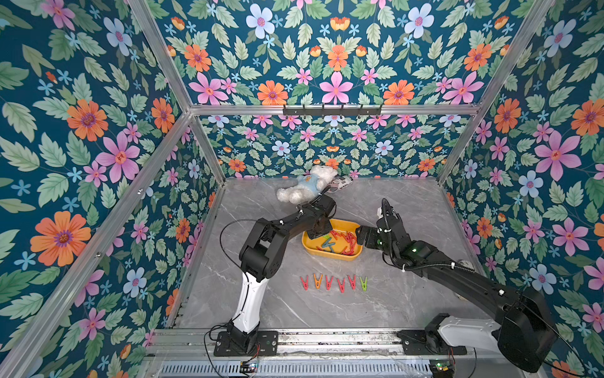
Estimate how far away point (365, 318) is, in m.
0.806
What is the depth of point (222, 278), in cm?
89.3
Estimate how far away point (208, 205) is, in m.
1.153
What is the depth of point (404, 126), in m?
1.032
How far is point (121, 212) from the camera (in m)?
0.615
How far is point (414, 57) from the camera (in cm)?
81.1
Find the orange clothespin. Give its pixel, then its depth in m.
(317, 282), 0.873 m
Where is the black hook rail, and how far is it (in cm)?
(304, 112), 93.9 cm
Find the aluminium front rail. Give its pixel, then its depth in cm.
(175, 344), 76.5 cm
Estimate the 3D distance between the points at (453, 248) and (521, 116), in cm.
53.7
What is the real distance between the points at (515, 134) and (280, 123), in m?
0.892
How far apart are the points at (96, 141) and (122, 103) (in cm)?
14.8
